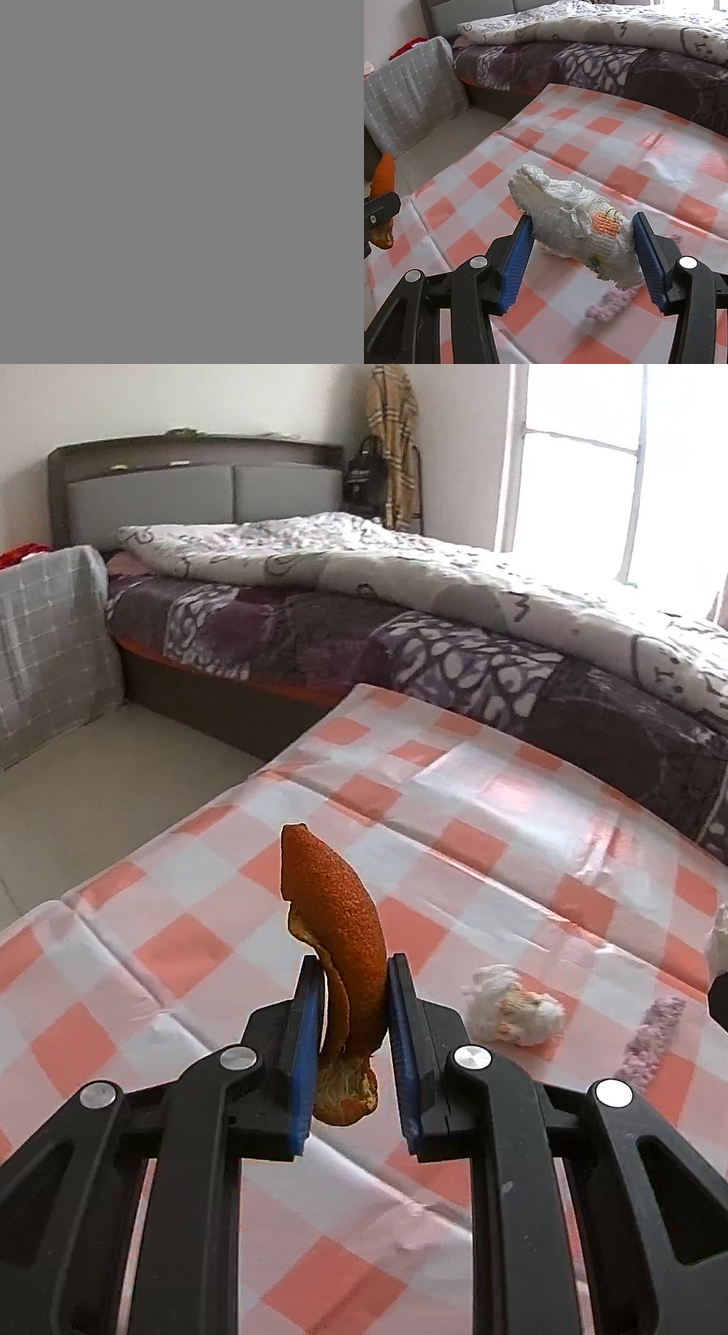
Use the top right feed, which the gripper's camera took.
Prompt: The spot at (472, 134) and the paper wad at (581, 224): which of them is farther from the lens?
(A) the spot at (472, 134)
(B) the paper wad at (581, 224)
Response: A

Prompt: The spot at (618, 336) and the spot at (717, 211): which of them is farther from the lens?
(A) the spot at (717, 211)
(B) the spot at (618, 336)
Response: A

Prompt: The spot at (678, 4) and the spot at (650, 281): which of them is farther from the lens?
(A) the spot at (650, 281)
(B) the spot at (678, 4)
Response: B

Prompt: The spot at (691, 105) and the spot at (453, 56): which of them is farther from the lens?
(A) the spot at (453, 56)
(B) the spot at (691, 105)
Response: A

